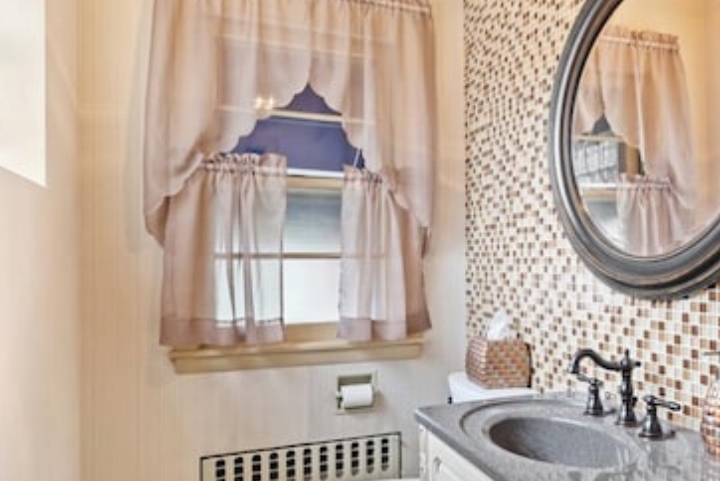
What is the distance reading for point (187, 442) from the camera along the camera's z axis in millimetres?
2194

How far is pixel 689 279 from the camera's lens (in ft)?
3.93

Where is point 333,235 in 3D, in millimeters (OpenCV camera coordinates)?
(-93, -16, 2404)

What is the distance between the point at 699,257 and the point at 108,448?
6.48 ft

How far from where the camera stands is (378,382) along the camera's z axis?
236 cm

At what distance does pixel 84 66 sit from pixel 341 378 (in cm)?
142

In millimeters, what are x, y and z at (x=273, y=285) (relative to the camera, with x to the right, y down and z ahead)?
(-304, 170, 2239)

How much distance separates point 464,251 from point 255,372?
3.19 feet

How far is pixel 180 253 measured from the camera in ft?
7.05

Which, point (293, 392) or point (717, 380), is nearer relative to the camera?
point (717, 380)

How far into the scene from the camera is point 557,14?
1.81 m

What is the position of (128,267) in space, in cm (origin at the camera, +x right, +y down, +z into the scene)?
(-78, 10, 220)

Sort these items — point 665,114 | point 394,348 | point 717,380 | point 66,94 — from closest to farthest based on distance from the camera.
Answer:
point 717,380 < point 665,114 < point 66,94 < point 394,348

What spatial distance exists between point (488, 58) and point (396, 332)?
3.77 ft

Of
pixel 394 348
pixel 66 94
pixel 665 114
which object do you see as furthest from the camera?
pixel 394 348

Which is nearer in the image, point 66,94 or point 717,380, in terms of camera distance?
point 717,380

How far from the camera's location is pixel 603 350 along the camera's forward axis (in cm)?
152

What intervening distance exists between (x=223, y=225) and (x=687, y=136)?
155 cm

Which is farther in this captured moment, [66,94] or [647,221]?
[66,94]

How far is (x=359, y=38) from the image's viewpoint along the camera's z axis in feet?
7.71

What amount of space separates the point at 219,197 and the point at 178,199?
14 cm

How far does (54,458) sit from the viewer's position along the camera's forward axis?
1748mm

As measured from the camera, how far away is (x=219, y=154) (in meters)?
2.22
